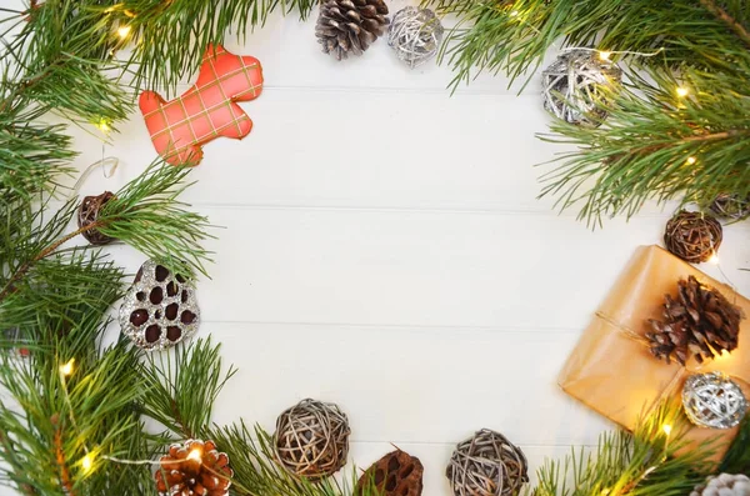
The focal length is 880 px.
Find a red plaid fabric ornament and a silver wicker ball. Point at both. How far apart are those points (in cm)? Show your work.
Red plaid fabric ornament: at (204, 106), depth ~ 67.9 cm
Silver wicker ball: at (579, 86), depth ~ 63.8 cm
Gap across the image ~ 28.0 cm
Depth gap = 67.9 - 63.8 = 4.1 cm
Straight-line distance = sqrt(gap across the image**2 + depth gap**2) = sqrt(28.0**2 + 4.1**2) = 28.3 cm
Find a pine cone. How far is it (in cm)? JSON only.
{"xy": [695, 324], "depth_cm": 62.4}
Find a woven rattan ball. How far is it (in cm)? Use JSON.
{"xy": [311, 439], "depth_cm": 62.8}
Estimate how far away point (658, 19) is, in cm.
61.2
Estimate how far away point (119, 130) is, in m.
0.684
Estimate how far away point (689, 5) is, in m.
0.591
